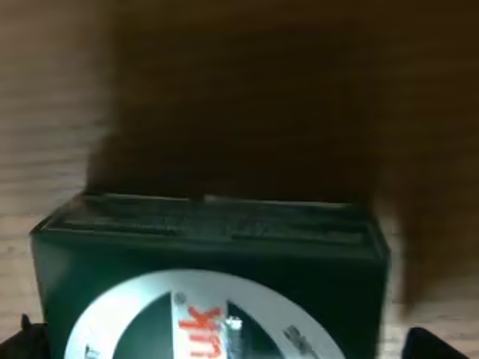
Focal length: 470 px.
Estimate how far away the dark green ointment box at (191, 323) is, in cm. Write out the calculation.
Real span ≈ 5.7 cm
Endpoints: (49, 323), (378, 323)
Apparent span = 378 − 49 = 329 px
Depth = focal length × real span ÷ apparent span = 470 × 5.7 ÷ 329 = 8.1 cm
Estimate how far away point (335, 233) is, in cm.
8.0
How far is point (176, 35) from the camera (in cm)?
8.9
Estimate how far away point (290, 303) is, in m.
0.07
